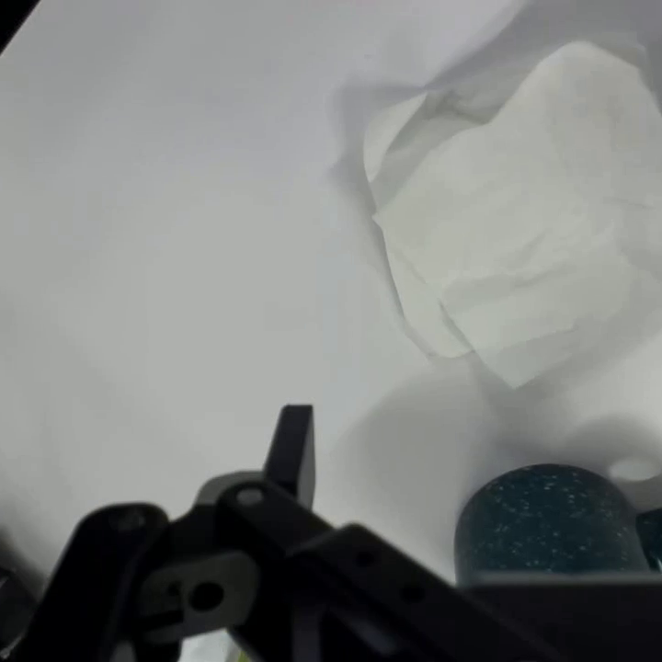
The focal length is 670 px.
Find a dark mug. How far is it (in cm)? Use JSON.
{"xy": [548, 520], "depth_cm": 28.7}
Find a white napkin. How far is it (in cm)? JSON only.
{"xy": [544, 217], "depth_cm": 29.3}
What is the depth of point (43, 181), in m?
0.300
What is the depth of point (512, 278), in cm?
30.5
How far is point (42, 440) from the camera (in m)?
0.358
